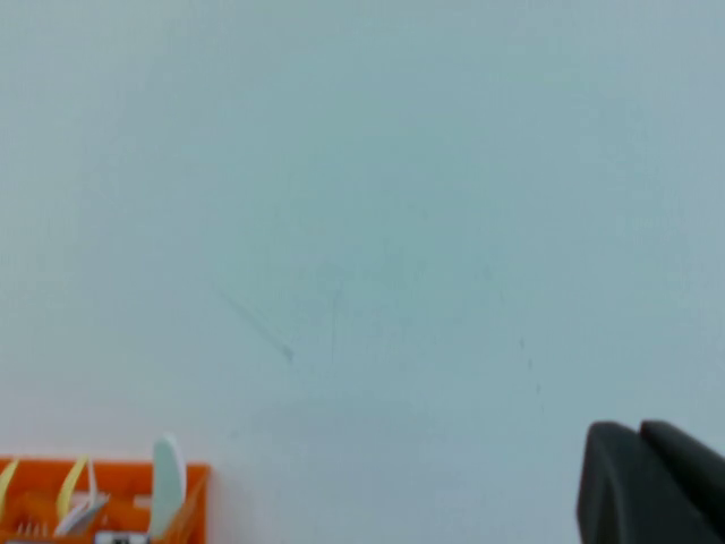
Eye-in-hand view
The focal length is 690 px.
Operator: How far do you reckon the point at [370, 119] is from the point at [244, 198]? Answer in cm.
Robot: ~11.6 cm
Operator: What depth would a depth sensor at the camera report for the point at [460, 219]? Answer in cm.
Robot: ~52.9 cm
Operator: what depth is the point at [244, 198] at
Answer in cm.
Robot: ~53.7 cm
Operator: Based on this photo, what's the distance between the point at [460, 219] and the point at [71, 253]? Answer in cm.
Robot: ~30.7 cm
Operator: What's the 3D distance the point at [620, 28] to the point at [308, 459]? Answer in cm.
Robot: ~40.5 cm
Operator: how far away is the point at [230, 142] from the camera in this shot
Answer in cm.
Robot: ~53.4 cm
